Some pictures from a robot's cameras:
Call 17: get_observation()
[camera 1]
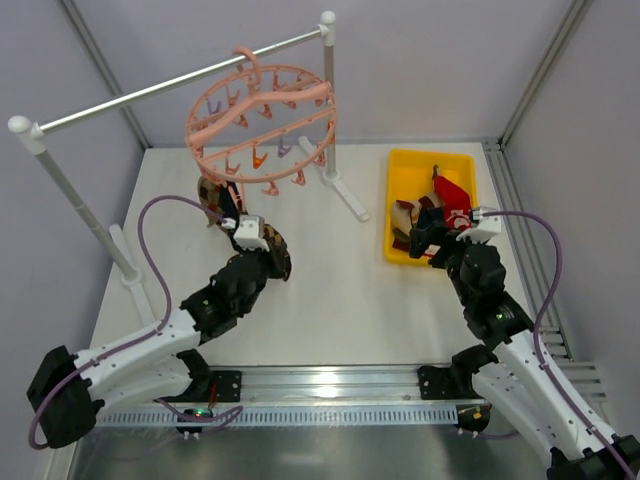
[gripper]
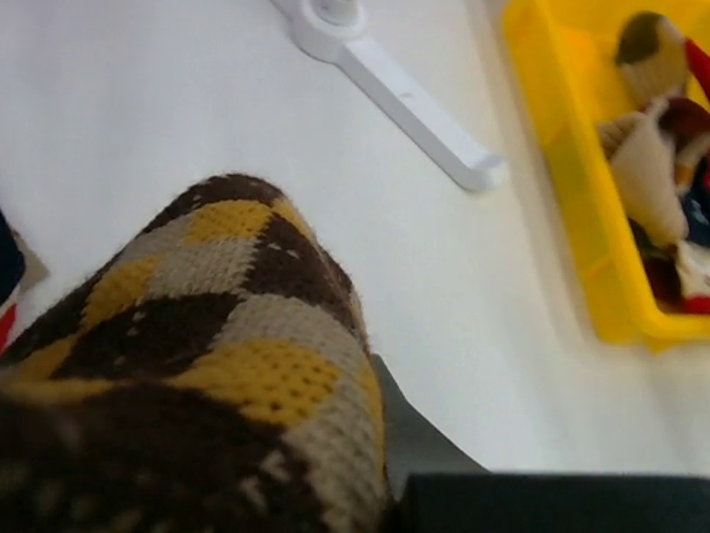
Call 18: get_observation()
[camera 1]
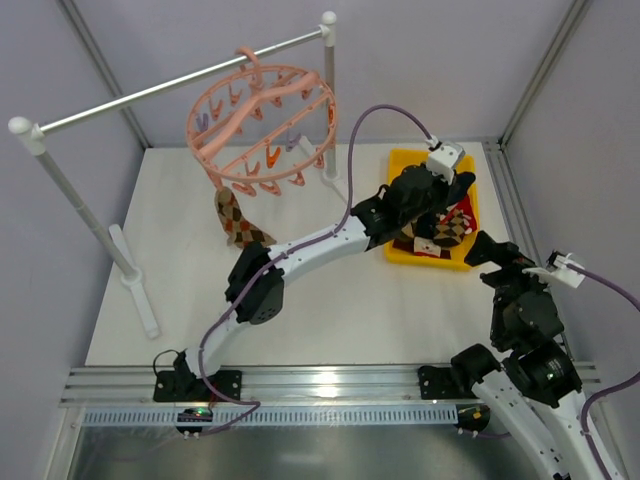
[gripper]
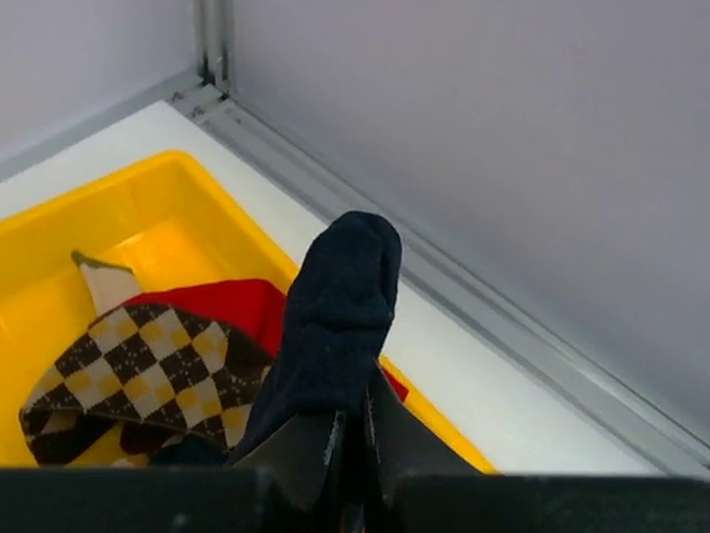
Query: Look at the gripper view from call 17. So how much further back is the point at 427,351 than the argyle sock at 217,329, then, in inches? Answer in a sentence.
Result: The distance from the camera to the point at 427,351 exceeds that to the argyle sock at 217,329 by 11.7 inches.
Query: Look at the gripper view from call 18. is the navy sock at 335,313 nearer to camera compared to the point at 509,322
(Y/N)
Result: Y
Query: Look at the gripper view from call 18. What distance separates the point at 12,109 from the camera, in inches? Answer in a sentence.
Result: The camera's distance to the point at 12,109 comes out to 19.5 inches.
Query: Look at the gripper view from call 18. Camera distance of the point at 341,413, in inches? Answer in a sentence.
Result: Looking through the camera, the point at 341,413 is about 4.1 inches away.
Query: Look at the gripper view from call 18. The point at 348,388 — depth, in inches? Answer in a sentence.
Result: The point at 348,388 lies at roughly 4.4 inches from the camera.
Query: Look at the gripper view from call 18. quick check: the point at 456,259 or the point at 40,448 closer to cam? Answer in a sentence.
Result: The nearer to the camera, of the point at 456,259 and the point at 40,448, is the point at 40,448.
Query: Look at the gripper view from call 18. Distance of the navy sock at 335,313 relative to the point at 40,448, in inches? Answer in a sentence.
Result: The distance of the point at 40,448 from the navy sock at 335,313 is about 11.2 inches.
